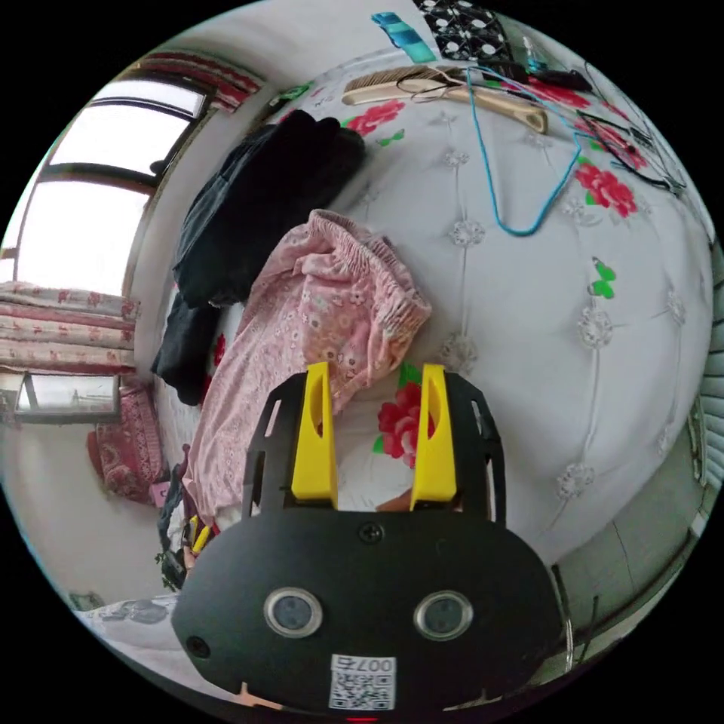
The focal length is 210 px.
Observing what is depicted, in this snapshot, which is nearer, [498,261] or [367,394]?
[498,261]

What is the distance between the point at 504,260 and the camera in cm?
16.5

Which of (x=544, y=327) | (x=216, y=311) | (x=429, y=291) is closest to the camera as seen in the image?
(x=544, y=327)

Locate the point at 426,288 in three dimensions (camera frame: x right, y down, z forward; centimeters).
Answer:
(6.7, -8.6, 20.9)

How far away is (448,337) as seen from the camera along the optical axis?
0.196 metres

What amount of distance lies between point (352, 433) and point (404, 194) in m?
0.318

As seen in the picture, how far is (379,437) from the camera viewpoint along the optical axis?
232 mm

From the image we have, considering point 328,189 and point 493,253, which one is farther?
point 328,189

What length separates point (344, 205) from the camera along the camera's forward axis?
0.906 feet

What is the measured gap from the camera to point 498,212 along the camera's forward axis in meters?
0.163

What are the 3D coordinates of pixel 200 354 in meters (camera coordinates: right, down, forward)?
(-0.478, -0.044, 0.514)

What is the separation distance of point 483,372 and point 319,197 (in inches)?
13.71

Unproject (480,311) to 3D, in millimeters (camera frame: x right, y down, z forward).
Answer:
(111, -56, 180)

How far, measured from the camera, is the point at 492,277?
0.565 ft

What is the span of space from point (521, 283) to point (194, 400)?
2.758ft

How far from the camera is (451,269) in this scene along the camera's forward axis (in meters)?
0.195

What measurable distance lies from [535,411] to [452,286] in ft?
0.470

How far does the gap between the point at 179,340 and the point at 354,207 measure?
1.919ft

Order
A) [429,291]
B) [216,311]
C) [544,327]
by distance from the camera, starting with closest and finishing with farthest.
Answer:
[544,327], [429,291], [216,311]

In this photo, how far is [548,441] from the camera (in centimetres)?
13.9

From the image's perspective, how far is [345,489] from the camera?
0.248 meters

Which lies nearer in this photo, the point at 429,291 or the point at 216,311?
the point at 429,291

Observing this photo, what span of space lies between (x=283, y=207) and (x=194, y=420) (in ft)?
2.634
